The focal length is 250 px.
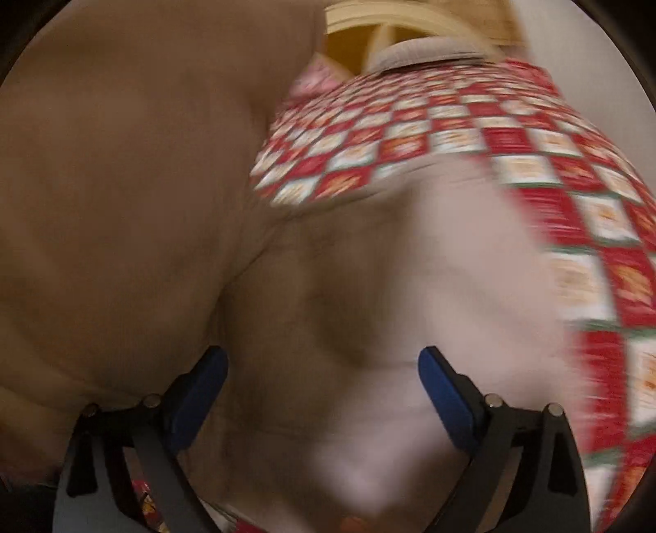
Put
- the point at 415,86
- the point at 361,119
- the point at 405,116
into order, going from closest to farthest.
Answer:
the point at 405,116, the point at 361,119, the point at 415,86

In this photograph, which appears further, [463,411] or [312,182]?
[312,182]

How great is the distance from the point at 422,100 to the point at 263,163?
0.476 metres

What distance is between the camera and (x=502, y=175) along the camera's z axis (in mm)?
243

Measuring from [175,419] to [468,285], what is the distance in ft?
0.638

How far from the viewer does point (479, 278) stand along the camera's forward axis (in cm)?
16.6

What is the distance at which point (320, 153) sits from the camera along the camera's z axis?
494mm

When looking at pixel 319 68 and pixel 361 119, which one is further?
pixel 319 68

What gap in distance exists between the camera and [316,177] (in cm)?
42.5

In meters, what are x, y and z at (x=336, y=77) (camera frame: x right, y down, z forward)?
(0.105, -1.287, 1.223)

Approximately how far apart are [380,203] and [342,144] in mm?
303

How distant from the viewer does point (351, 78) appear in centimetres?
116.5

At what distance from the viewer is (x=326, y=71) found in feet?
3.829

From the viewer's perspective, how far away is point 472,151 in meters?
0.294

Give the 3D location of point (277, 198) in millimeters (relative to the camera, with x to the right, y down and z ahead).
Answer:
(-78, -145, 436)

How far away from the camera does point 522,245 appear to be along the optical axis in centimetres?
16.3

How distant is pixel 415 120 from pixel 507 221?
387 millimetres

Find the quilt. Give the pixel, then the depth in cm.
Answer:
(513, 135), 27.8 cm
